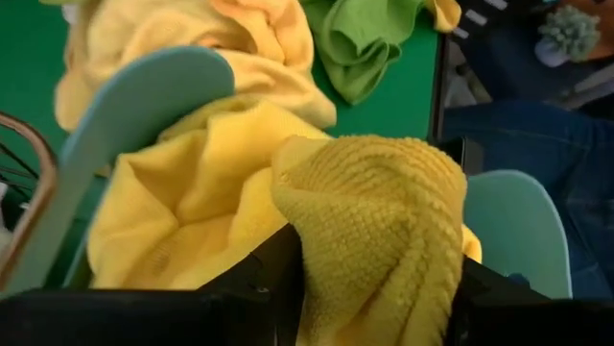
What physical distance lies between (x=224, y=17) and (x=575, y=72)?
115.7 centimetres

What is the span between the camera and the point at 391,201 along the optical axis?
7.0 cm

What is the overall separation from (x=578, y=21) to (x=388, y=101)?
2.732 feet

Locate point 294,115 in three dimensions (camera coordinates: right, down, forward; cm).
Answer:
(-0.9, -3.5, 18.0)

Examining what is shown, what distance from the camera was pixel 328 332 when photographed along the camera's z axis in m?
0.082

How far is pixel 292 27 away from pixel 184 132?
0.129 metres

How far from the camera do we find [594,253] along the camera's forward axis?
0.462 m

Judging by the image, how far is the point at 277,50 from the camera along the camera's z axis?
8.87 inches

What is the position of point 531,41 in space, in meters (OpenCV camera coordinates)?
(0.659, -0.399, 0.914)

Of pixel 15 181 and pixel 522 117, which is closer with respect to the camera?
pixel 15 181

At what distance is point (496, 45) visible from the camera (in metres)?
0.870

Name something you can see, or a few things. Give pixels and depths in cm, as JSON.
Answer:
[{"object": "yellow towel", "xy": [373, 201], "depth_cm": 7.1}]

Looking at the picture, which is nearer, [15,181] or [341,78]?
[15,181]

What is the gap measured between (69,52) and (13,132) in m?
0.068

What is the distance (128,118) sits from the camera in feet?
0.467

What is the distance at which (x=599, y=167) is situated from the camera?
1.571 ft

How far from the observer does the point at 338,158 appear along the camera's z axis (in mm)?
77

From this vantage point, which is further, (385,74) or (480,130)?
(480,130)
